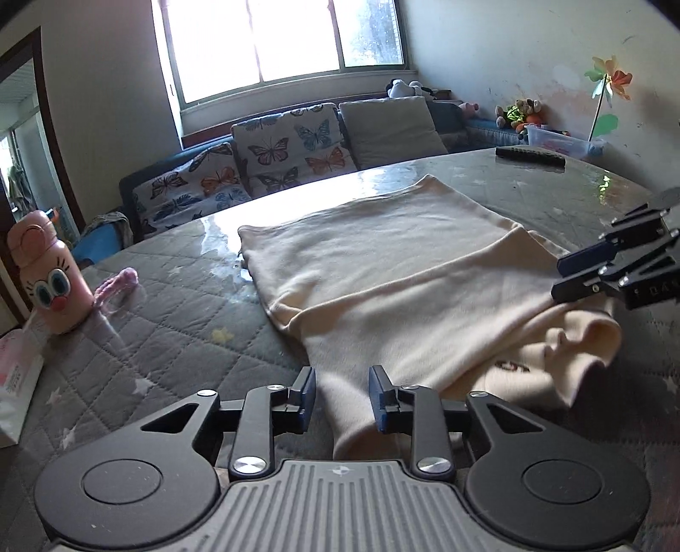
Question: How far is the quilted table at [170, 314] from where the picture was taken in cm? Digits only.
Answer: 27.7

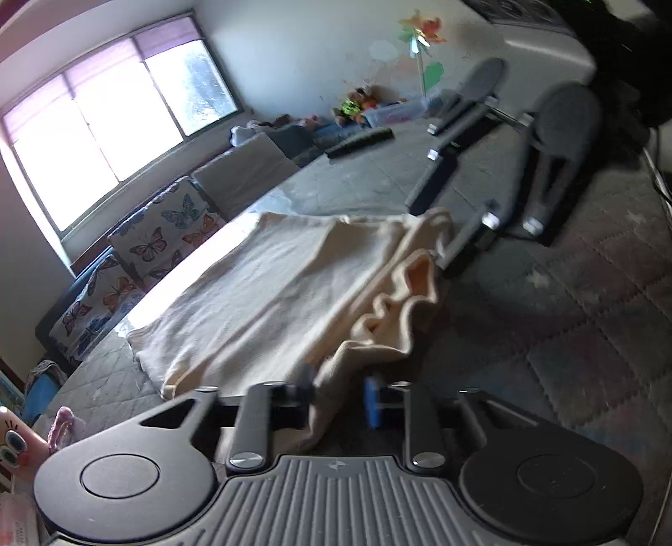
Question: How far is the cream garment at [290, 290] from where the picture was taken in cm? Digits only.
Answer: 27.0

